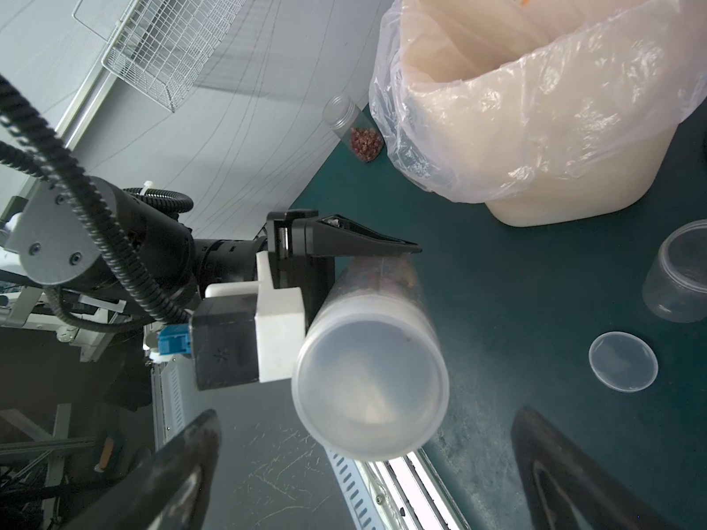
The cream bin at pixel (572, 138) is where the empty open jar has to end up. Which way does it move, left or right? Left.
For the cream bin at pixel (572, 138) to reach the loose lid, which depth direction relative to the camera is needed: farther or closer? Farther.
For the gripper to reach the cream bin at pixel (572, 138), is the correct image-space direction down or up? Up.
